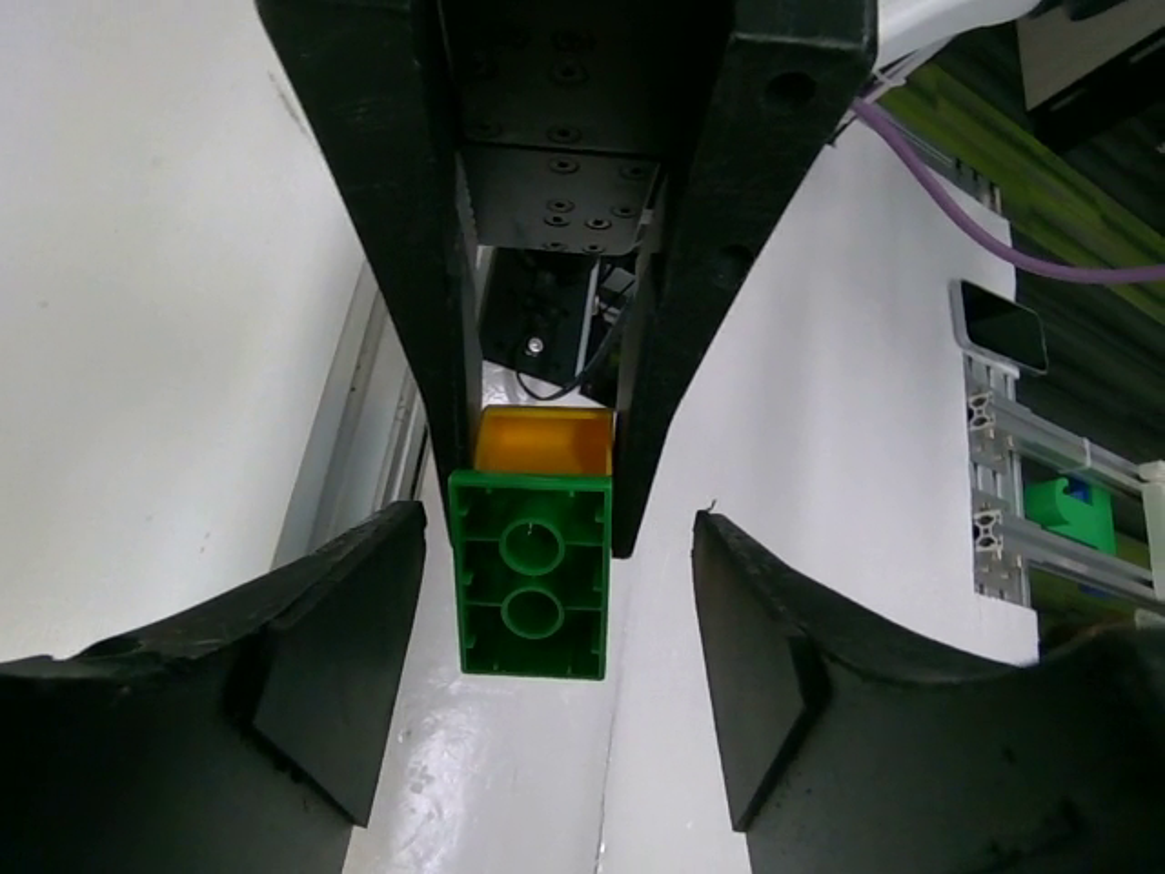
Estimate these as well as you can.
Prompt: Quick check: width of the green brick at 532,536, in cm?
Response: 3.2 cm.

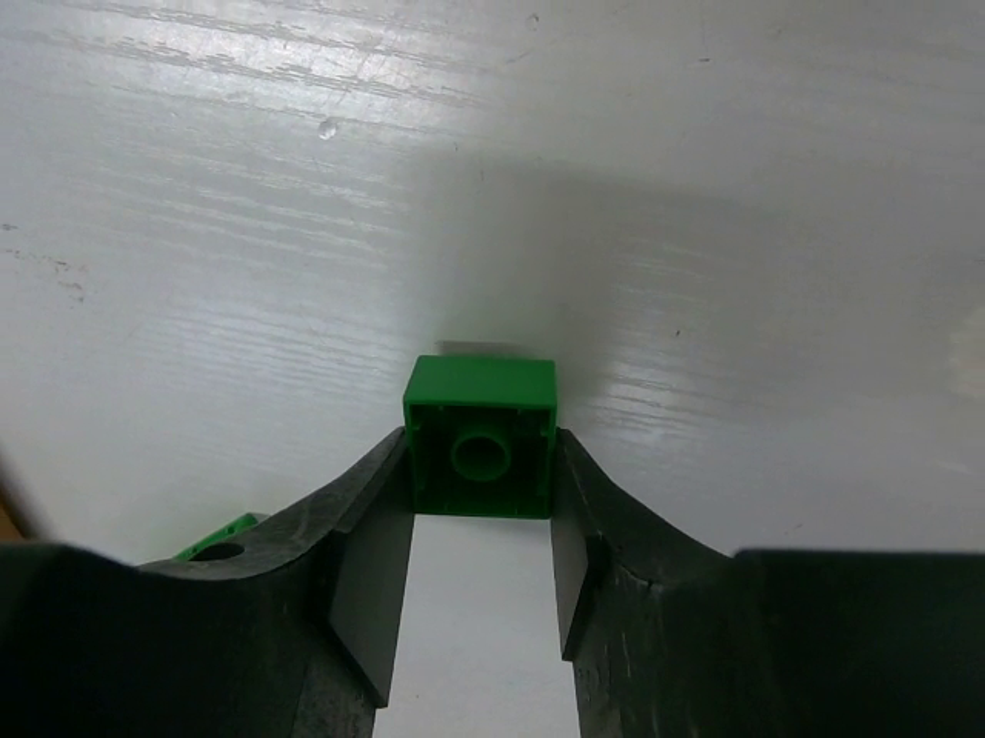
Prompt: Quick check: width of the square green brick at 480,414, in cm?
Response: 3.1 cm.

